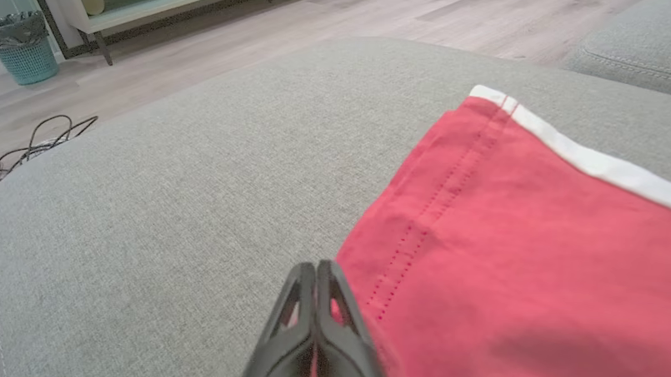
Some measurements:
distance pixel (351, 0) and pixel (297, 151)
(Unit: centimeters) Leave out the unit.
212.1
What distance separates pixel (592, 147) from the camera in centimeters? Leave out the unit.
24.4
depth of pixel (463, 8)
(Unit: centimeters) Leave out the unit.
187.2
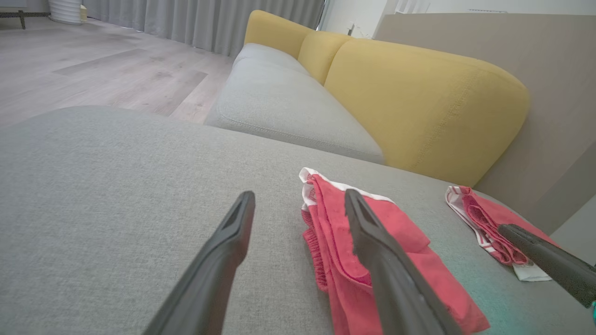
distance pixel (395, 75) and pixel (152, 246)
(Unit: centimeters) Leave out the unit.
92.3
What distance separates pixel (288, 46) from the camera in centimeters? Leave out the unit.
254.2
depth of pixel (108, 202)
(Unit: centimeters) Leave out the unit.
21.1
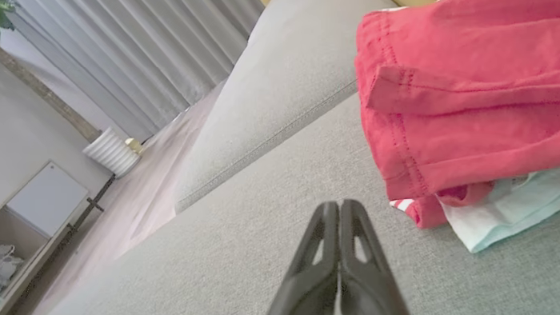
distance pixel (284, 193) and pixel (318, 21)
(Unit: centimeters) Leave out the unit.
67.6
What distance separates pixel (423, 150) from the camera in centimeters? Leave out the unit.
17.3
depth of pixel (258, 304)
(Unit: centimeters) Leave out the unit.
25.1
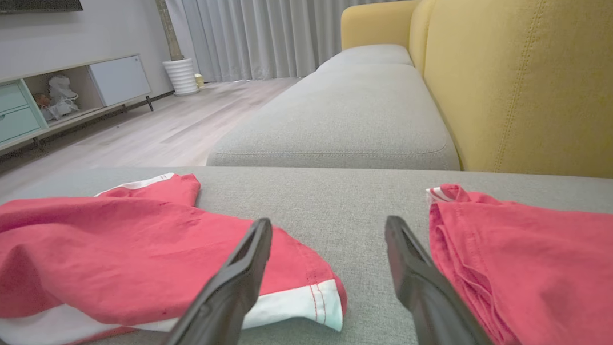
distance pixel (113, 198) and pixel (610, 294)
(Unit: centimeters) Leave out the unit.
36.9
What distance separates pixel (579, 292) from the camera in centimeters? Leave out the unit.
13.7
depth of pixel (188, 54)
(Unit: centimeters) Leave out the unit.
380.9
